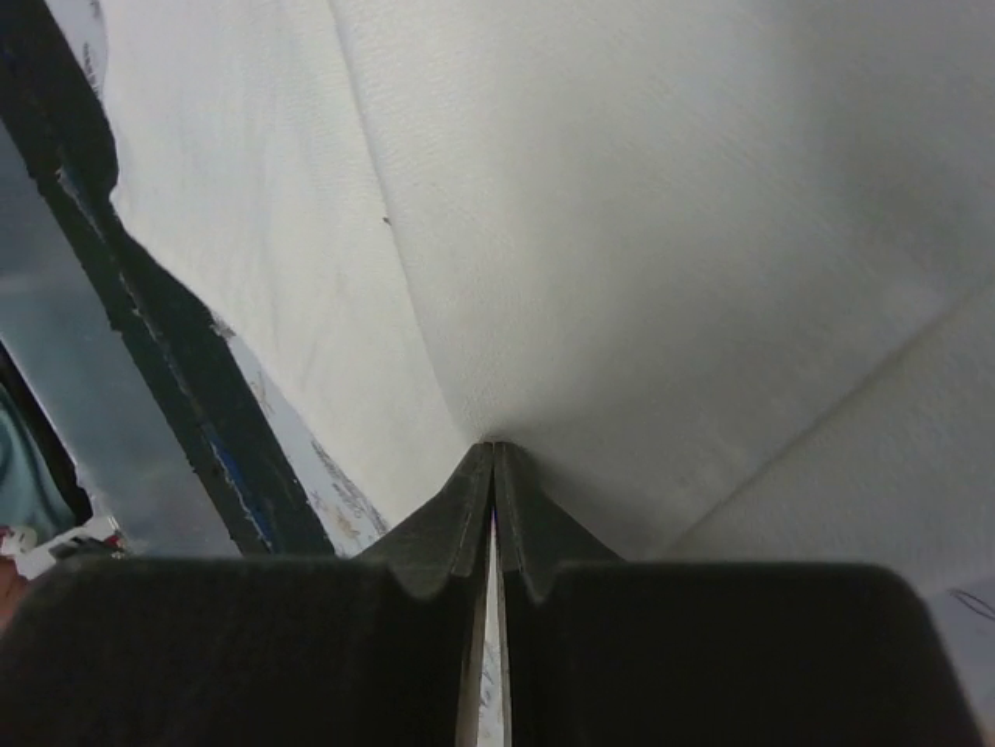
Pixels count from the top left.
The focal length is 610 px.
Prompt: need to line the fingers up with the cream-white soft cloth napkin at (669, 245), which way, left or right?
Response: Right.

